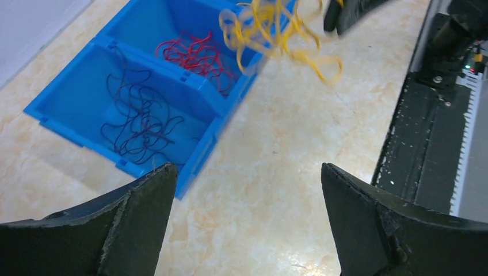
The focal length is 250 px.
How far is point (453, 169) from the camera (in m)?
0.414
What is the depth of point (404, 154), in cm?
42.9
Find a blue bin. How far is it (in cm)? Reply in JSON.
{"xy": [73, 107], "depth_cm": 39.5}
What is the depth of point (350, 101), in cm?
47.3
